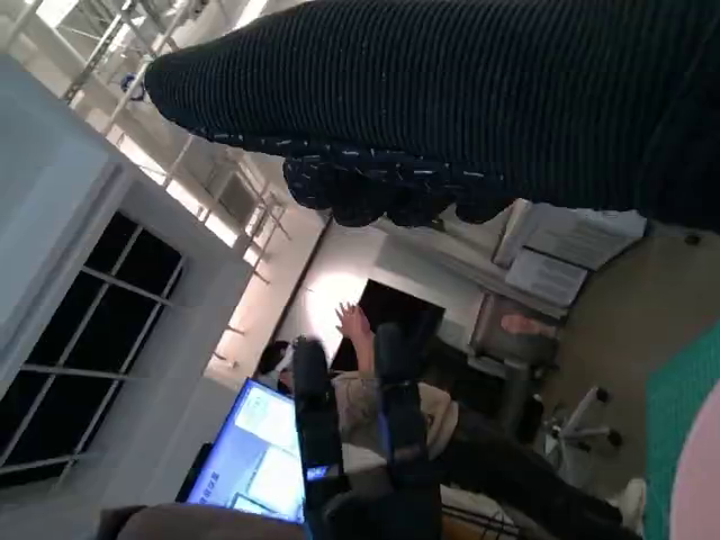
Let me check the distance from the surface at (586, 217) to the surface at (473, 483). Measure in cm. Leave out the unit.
196

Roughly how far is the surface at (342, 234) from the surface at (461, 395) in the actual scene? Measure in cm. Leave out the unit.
222

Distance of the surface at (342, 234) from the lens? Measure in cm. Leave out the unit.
456

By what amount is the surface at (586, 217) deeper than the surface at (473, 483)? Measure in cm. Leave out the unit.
121

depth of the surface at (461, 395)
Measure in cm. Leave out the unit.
284

